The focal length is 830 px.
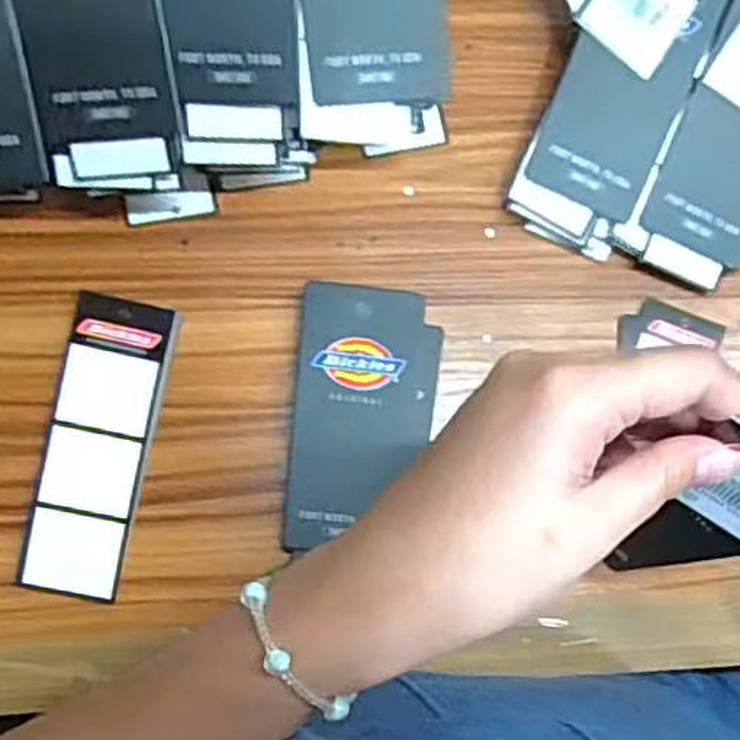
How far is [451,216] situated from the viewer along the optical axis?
0.375 metres

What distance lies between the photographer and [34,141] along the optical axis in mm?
343

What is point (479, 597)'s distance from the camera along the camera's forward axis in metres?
0.211

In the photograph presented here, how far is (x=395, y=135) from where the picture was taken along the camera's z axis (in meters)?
0.381

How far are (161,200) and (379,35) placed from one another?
109mm

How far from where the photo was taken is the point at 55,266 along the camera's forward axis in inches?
14.41

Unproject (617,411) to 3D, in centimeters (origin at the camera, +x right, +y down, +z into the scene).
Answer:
(6.5, 1.1, 21.3)

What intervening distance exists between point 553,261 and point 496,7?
110mm

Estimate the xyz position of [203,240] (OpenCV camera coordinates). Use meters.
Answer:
(-0.066, -0.049, 0.371)

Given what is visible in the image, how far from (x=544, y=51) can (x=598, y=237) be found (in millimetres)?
85

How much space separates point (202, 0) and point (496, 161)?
12.8 cm

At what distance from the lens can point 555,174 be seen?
1.197ft

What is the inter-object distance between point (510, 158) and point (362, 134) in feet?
0.209

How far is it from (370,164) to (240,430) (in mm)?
125

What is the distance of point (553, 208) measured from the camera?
367 mm

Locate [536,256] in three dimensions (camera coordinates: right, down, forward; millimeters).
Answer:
(74, -46, 372)

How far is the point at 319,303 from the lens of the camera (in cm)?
35.6

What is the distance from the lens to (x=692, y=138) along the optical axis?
1.194 feet
